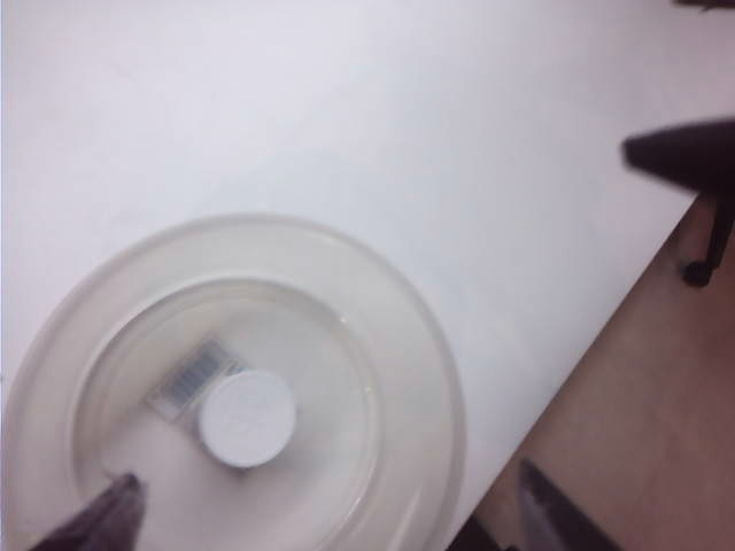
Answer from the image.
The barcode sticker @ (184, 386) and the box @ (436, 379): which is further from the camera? the box
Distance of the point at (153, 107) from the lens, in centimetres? 25.8 cm
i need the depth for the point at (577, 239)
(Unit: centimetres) 34.4 cm
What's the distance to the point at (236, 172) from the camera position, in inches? 10.5 in
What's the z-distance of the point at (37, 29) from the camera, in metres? 0.244 m
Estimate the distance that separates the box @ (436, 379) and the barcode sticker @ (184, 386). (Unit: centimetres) 13.0 cm
